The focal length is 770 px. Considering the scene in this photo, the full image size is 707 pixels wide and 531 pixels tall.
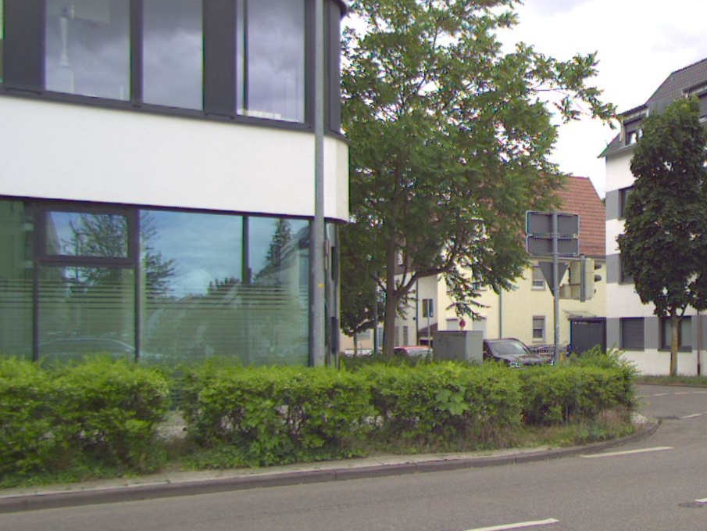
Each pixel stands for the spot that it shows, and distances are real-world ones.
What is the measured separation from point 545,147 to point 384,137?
13.9 feet

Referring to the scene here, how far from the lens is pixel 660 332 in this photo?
30.0 m

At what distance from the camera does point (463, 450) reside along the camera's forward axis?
9588 mm

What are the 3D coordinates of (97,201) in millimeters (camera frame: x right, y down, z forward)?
(-3745, -901, 12586)

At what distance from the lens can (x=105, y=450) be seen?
8985 millimetres

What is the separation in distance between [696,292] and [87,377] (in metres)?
21.9

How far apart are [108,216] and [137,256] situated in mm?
717

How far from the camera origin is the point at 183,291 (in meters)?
12.8

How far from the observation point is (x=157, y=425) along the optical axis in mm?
10456

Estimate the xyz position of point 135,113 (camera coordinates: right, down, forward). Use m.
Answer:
(-3.21, -2.19, 12.70)

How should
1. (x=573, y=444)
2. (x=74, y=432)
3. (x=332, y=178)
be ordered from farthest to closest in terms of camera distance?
(x=332, y=178)
(x=573, y=444)
(x=74, y=432)

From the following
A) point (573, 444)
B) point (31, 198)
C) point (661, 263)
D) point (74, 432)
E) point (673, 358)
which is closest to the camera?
point (74, 432)

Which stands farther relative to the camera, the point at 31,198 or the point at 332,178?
the point at 332,178

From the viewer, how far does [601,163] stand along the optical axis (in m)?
33.8

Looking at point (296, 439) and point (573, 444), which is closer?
point (296, 439)

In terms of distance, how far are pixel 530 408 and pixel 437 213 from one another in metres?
8.39

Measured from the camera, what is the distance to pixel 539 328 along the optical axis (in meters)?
43.9

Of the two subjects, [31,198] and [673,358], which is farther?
[673,358]

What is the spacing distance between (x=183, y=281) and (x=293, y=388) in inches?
152

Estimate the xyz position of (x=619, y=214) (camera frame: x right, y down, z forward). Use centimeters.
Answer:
(1162, -221, 3258)

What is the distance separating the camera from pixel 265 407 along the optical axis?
9308 mm

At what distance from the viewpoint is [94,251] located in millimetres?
12523

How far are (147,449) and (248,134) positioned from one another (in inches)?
231
